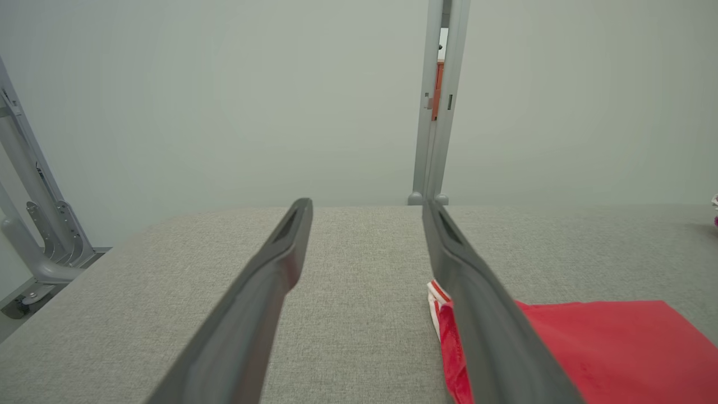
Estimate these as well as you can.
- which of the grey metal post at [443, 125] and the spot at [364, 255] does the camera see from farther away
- The grey metal post at [443, 125] is more distant.
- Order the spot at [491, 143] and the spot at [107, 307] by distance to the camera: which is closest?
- I'd say the spot at [107, 307].
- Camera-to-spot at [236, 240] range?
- Depth: 0.354 metres.
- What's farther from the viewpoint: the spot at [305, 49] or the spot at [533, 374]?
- The spot at [305, 49] is farther.
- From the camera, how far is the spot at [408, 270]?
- Roughly 0.294 metres from the viewpoint.
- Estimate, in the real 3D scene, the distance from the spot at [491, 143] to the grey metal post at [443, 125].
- Close to 0.130 metres.
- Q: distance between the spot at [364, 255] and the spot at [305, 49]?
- Approximately 0.496 metres.
